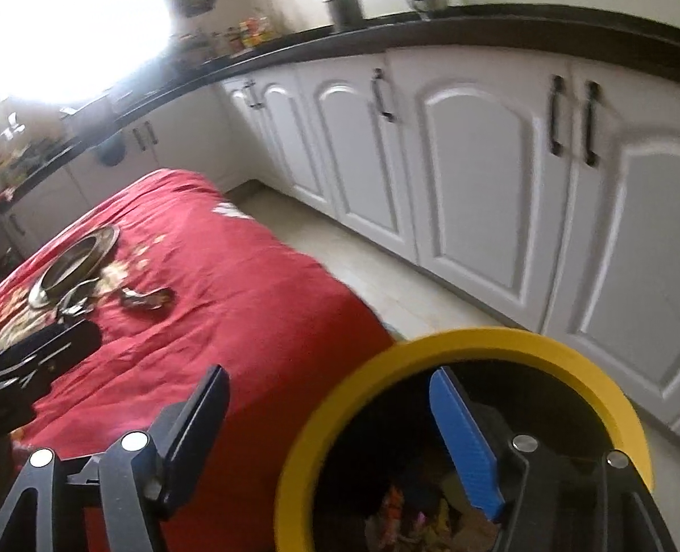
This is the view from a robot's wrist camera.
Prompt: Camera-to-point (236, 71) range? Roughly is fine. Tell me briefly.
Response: Maybe 1.15 metres.

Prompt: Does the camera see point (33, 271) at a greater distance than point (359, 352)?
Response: yep

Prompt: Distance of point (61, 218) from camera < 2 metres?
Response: yep

